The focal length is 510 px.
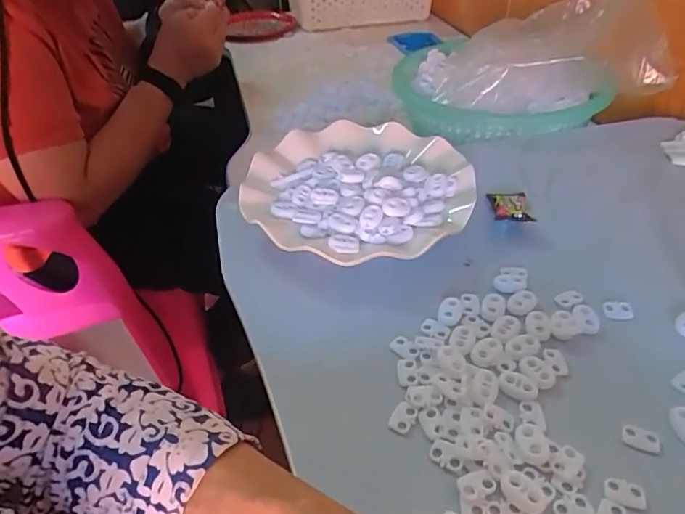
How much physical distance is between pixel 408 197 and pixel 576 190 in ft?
0.489

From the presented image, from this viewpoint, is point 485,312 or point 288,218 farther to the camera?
point 288,218

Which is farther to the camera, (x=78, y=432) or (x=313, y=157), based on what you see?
(x=313, y=157)

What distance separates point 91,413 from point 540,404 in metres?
0.238

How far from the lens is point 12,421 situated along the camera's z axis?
0.769 feet

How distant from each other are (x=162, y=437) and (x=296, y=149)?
11.55 inches

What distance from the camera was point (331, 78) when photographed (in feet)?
3.312

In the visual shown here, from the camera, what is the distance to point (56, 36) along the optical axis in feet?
2.161

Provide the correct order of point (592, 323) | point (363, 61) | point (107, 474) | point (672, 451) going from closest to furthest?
point (107, 474) → point (672, 451) → point (592, 323) → point (363, 61)

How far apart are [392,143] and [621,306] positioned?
249 millimetres

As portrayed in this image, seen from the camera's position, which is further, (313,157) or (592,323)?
(313,157)

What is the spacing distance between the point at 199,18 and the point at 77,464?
656mm

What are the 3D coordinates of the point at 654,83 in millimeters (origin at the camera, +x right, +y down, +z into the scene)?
(297, -165, 490)

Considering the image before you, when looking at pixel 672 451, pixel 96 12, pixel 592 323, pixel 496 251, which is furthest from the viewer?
pixel 96 12

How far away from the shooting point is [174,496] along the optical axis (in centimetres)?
22.4

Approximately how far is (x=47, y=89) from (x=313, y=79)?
1.692 ft

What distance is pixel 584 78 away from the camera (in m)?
0.521

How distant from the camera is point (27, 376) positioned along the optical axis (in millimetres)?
244

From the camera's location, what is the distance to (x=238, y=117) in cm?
80.5

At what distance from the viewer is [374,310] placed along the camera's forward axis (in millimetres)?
339

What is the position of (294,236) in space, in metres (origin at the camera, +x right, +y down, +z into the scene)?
(-0.035, -0.015, 0.383)

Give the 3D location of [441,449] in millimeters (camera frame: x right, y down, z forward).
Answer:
(52, 101, 269)

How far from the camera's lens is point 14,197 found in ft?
2.153
